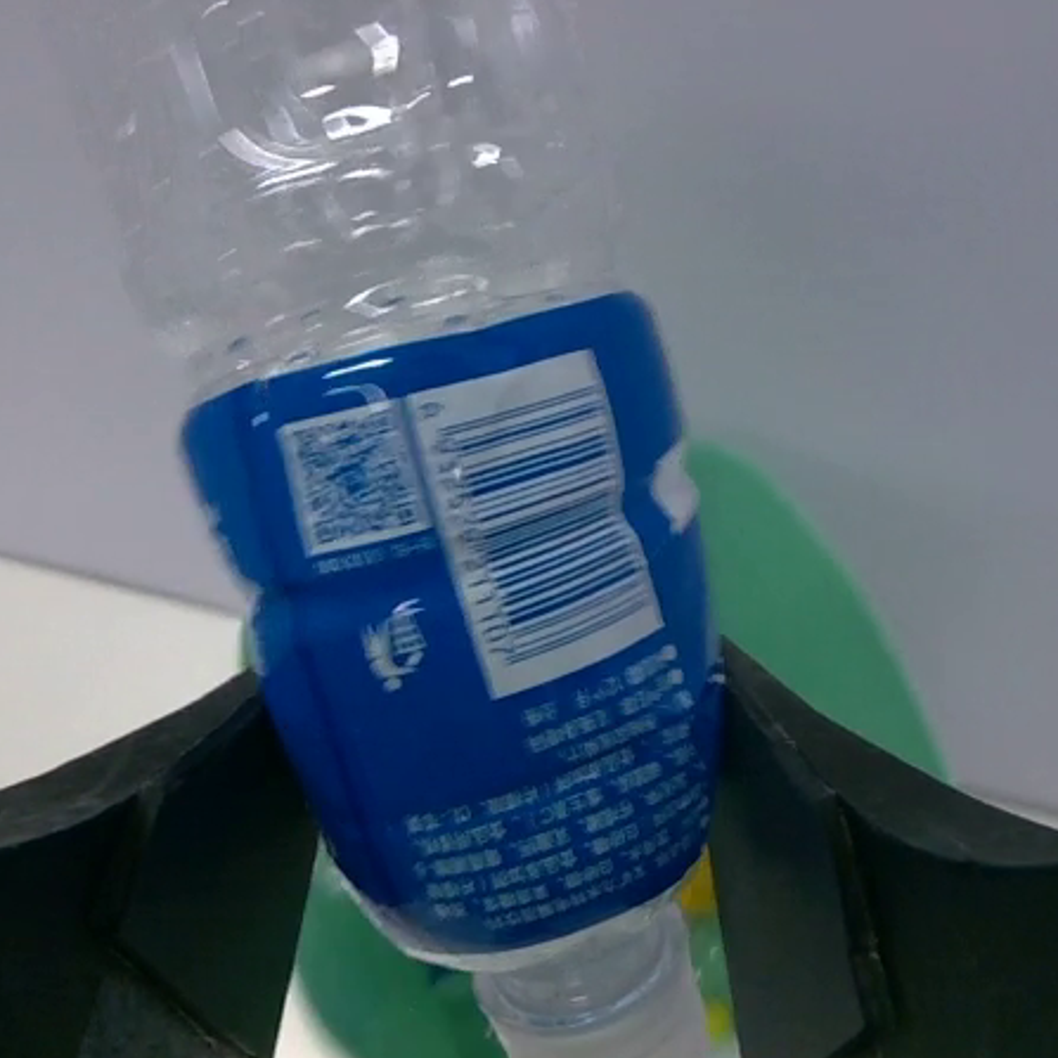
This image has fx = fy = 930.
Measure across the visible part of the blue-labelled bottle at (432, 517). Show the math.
Actual span ≈ 5.2 cm
Edge pixels: (241, 574), (681, 444)
Apparent span = √((681 - 241)² + (574 - 444)²) = 459 px
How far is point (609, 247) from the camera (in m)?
0.300
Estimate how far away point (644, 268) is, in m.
0.308
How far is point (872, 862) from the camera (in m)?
0.065
